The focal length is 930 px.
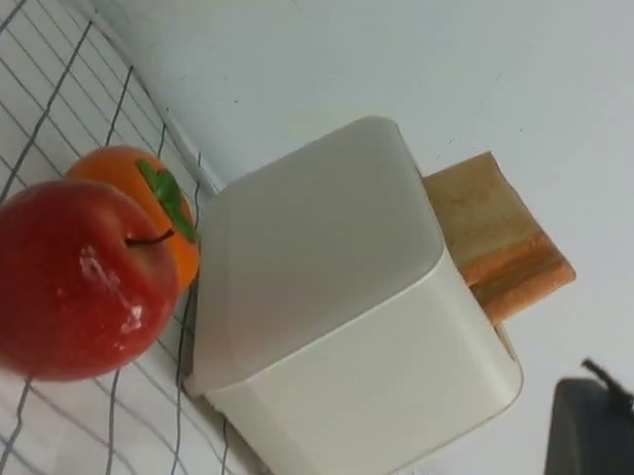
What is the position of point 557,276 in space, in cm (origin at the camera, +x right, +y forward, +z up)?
(13.3, 51.2, -2.1)

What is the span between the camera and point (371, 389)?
492 millimetres

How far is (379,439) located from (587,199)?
1.356ft

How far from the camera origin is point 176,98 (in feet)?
2.529

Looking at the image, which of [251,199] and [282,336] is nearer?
[282,336]

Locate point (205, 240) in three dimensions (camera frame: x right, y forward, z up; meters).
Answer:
(-0.069, 0.573, -0.002)

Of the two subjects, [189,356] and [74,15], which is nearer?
[189,356]

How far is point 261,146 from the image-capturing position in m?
0.798

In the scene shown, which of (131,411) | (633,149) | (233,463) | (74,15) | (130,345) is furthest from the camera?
(633,149)

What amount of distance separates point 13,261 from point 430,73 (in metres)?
0.522

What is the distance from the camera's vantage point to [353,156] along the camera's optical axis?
567 millimetres

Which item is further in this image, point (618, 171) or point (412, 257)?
point (618, 171)

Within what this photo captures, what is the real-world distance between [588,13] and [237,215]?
1.183ft

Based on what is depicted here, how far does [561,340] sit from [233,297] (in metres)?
0.503

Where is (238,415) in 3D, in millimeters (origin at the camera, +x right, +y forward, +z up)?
(-41, 494, -94)

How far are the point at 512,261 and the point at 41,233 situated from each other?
0.936 feet

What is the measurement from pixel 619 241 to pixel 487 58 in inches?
8.84

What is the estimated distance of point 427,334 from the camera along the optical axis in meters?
0.476

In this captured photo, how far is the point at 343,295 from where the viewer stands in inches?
18.45

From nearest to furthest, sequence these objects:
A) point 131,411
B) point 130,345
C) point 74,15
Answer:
point 130,345 < point 131,411 < point 74,15

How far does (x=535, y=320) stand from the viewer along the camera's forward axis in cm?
90.3

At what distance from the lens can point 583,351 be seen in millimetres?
923

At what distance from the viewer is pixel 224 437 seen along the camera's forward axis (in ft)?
1.755
